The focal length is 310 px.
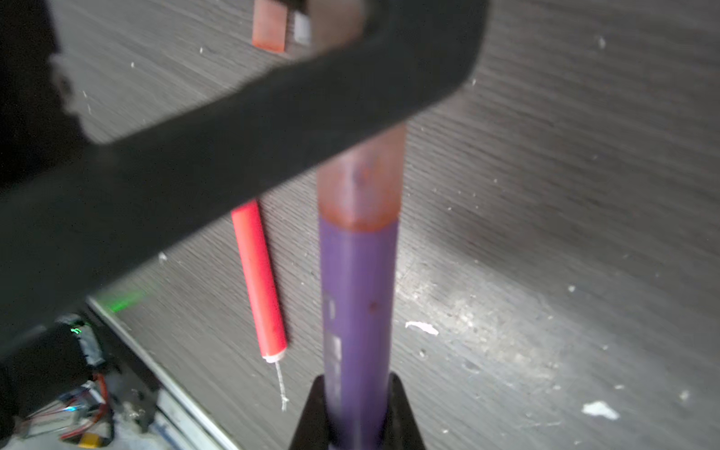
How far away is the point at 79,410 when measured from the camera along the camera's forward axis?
0.952ft

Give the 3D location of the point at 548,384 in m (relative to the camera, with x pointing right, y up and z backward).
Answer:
(0.081, -0.064, -0.133)

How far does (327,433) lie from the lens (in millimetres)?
66

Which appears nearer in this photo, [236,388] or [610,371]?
[610,371]

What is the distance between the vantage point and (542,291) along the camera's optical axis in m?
0.126

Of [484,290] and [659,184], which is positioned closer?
[659,184]

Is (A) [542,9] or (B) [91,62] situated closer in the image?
(A) [542,9]

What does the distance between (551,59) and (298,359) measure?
0.193 meters

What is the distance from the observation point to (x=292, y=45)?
0.149 metres

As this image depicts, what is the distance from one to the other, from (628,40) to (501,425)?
15.4 centimetres

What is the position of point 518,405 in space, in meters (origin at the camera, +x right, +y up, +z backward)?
(0.072, -0.077, -0.141)

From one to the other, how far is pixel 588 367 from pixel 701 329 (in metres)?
0.037

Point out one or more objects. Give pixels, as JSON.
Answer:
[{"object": "pale pinkish translucent pen cap", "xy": [359, 186]}]

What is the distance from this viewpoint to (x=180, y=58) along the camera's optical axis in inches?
7.21

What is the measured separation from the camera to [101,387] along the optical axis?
295mm

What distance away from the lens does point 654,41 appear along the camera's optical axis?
9.7 cm

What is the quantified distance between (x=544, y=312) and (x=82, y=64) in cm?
34.0

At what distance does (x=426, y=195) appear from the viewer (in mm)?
138
